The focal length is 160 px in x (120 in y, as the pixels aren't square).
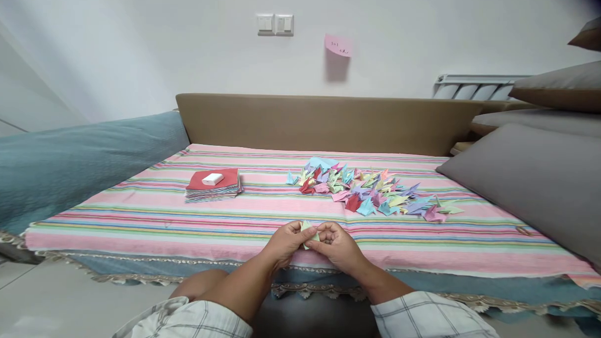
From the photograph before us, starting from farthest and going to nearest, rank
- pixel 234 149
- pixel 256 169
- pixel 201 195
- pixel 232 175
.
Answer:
pixel 234 149
pixel 256 169
pixel 232 175
pixel 201 195

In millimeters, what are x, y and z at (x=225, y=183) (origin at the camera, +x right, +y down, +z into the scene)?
(-227, 61, 473)

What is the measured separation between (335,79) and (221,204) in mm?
957

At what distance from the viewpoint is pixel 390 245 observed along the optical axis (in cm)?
35.2

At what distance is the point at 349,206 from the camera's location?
463mm

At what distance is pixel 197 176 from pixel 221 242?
11.15 inches

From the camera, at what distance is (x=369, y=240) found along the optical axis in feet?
1.192

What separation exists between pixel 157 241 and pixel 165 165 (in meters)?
0.497

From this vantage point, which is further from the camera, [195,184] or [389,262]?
[195,184]

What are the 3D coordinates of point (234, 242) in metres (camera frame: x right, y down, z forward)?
(-0.152, 0.223, 0.354)

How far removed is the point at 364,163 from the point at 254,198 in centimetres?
53.0

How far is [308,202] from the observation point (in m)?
0.479

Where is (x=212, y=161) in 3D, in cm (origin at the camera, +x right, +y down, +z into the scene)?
(-40.0, -4.1, 71.0)

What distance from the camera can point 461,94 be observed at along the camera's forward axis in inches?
34.52

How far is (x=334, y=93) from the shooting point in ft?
2.964

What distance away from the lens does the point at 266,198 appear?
0.490 meters

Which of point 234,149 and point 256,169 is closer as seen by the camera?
point 256,169

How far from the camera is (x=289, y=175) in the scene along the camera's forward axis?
55.9 centimetres

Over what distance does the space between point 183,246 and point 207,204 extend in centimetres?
14.8

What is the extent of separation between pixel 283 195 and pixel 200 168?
0.410 metres

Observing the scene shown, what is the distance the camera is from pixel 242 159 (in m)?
0.720

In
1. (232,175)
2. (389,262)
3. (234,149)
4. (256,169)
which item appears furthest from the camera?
(234,149)

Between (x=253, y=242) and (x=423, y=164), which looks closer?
(x=253, y=242)
